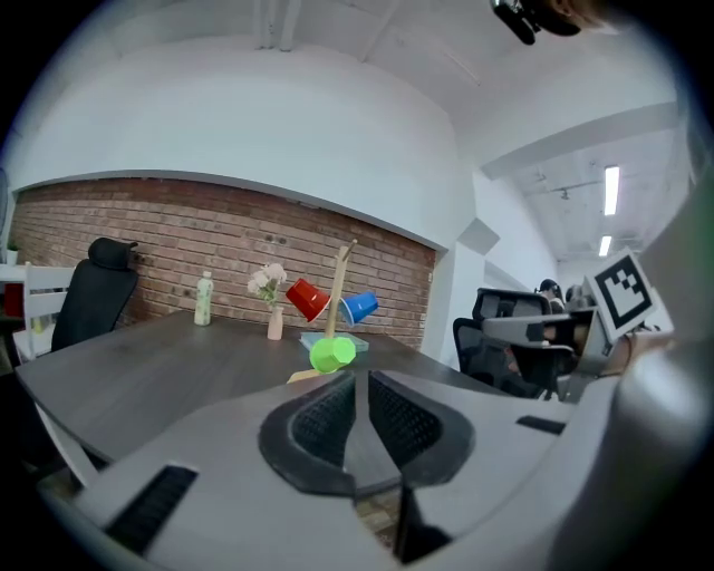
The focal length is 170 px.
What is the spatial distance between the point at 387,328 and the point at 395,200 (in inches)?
32.03

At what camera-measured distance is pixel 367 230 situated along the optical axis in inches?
40.15

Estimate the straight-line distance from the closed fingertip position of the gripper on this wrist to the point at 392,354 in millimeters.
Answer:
664

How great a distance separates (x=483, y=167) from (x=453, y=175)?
263 millimetres

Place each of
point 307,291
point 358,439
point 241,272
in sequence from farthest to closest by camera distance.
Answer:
1. point 241,272
2. point 307,291
3. point 358,439

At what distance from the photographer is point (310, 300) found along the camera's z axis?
325 mm

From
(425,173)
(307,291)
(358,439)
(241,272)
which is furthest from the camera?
(425,173)

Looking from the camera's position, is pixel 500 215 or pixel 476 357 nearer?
pixel 476 357

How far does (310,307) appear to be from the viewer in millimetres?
325

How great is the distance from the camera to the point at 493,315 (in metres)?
0.552

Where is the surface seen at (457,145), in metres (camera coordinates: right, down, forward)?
(0.932, -1.319, 1.169)

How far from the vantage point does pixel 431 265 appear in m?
1.231

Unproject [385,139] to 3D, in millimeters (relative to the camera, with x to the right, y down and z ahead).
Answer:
(178, -970, 905)

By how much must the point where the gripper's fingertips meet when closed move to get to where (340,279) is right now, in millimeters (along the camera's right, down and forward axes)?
(-47, -67, 257)

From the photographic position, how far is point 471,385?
0.457m

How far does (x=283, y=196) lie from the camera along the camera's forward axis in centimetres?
78.0

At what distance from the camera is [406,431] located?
0.213 feet

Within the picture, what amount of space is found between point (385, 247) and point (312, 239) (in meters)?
0.463

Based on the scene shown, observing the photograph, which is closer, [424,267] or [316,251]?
[316,251]

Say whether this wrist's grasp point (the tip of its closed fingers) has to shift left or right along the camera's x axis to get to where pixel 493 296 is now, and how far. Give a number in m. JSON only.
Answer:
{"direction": "right", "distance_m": 0.527}

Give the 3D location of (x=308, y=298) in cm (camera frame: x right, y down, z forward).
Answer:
(-9.9, 2.5, 32.4)

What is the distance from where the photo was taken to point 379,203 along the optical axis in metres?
0.895

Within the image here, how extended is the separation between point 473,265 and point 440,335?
597mm

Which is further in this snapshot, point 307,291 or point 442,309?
point 442,309

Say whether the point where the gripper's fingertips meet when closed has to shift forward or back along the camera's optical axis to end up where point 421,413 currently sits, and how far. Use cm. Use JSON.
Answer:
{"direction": "back", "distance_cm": 5.1}

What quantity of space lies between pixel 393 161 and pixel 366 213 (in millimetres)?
454

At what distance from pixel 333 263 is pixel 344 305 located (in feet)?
1.991
